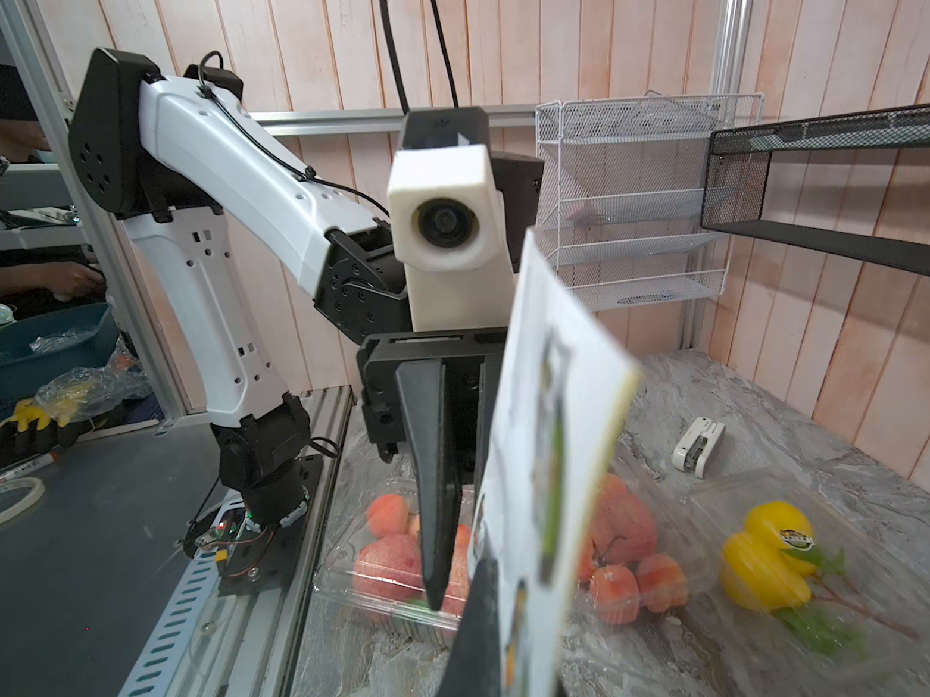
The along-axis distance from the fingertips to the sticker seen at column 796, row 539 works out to 0.184 m.
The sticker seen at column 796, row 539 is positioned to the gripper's right.
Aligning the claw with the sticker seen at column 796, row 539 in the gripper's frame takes 0.257 m right and 0.205 m down.
